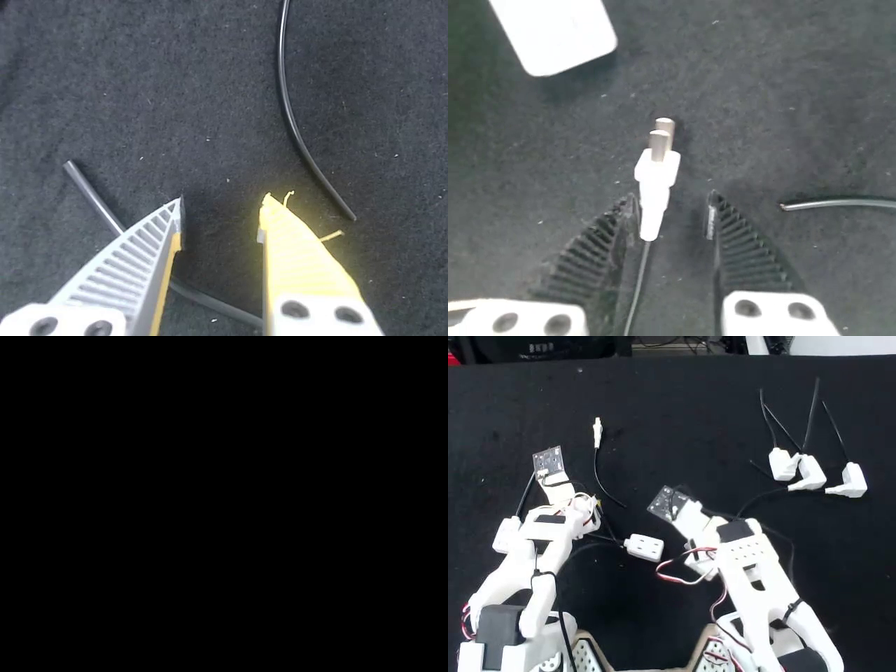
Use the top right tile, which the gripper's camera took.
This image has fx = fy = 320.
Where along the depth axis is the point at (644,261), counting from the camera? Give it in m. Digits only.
0.151
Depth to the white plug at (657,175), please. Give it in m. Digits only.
0.114
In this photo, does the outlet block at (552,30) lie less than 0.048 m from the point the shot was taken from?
No
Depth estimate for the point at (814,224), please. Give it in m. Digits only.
0.151
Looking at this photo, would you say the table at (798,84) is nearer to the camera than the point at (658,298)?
Yes
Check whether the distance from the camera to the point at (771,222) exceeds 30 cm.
No
